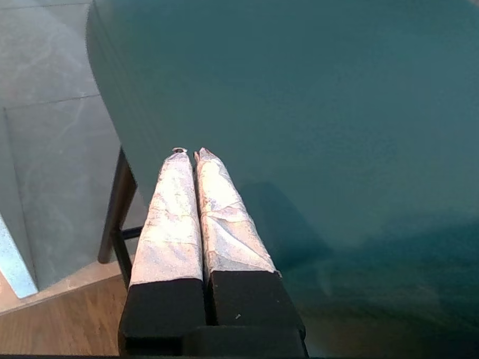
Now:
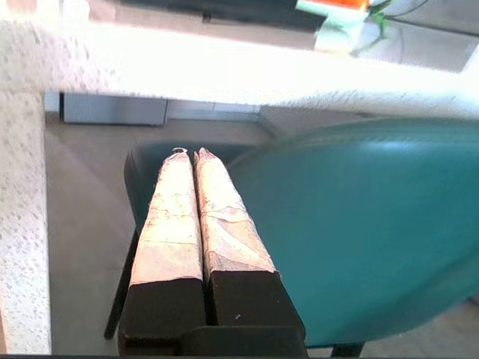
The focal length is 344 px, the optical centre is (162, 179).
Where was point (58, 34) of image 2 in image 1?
out of view
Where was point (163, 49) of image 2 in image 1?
out of view
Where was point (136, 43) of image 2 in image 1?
out of view
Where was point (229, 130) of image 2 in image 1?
out of view
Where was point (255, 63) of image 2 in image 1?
out of view
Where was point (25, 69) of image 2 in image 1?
out of view
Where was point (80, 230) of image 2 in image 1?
[15, 72]
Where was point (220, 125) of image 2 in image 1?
out of view
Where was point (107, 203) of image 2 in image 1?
[44, 42]
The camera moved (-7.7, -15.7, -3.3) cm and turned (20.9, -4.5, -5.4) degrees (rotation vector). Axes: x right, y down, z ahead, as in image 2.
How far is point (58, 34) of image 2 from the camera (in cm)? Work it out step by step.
Match in image 1: out of view, so can't triangulate
Depth by eye: about 18.2 cm
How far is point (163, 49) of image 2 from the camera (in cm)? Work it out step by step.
Match in image 1: out of view, so can't triangulate
Depth by eye: about 20.3 cm
